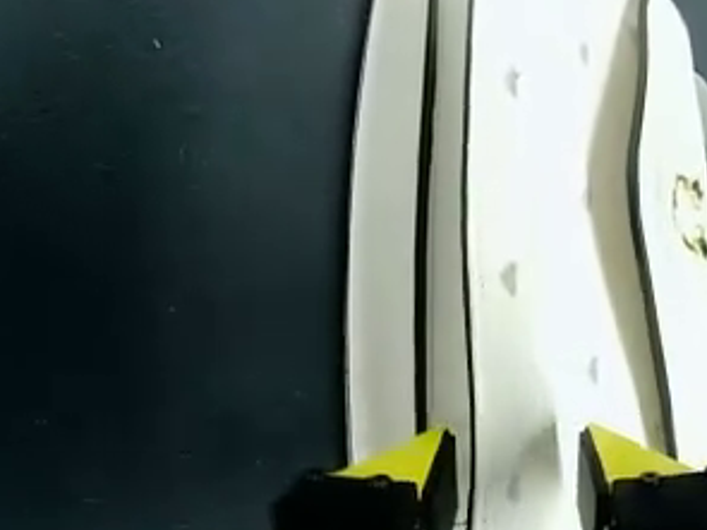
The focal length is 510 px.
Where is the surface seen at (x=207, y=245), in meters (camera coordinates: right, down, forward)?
(-0.041, -0.005, 0.136)

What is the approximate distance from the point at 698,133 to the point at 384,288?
0.409ft

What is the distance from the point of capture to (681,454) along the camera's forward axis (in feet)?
0.394

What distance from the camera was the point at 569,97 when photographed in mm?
119

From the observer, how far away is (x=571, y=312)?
0.114 metres

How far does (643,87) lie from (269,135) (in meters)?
0.113

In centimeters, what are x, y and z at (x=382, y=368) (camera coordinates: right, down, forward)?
(0.8, 3.0, 14.7)

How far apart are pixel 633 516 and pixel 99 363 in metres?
0.126

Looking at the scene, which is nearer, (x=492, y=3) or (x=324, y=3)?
(x=492, y=3)

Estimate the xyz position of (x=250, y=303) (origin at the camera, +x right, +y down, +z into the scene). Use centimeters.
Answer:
(-2.9, 1.1, 14.0)

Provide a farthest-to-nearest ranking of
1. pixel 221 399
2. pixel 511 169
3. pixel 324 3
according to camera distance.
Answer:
1. pixel 324 3
2. pixel 221 399
3. pixel 511 169

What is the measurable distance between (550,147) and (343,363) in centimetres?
8.4

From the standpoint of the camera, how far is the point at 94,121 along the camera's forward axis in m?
0.125

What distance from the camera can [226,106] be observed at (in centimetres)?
14.2

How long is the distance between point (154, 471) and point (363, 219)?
0.095 m

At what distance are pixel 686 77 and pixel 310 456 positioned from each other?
18.4 centimetres

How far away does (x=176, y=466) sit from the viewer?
126mm

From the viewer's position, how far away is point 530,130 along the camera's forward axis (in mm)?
111

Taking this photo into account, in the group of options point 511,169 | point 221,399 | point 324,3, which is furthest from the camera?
point 324,3

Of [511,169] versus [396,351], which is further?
[396,351]

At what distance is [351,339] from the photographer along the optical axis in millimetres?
147

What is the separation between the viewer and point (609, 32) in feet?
0.431

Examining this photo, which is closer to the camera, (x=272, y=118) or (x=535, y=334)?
(x=535, y=334)
